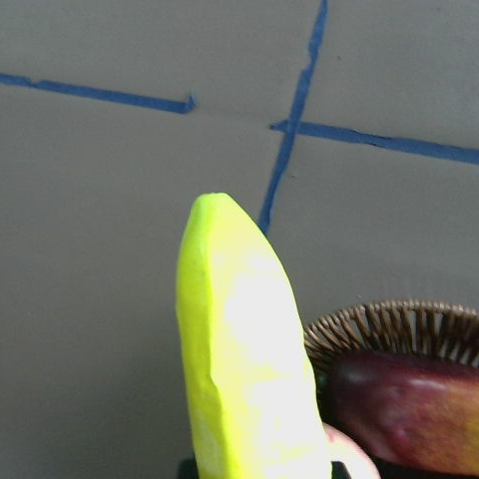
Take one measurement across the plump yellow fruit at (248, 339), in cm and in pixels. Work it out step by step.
Actual size ≈ 3.2 cm
Endpoints: (182, 352), (301, 329)
Size in the image = √((301 - 182)² + (352 - 329)²) = 121 px
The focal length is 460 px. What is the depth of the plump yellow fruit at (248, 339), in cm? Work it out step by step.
Depth = focal length · actual size / size in the image = 460 · 3.2 / 121 = 12.2 cm
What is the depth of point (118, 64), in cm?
42.2
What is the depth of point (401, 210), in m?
0.321
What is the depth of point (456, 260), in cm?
30.5
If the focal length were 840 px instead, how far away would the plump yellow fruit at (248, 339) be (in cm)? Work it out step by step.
Depth = focal length · actual size / size in the image = 840 · 3.2 / 121 = 22.2 cm
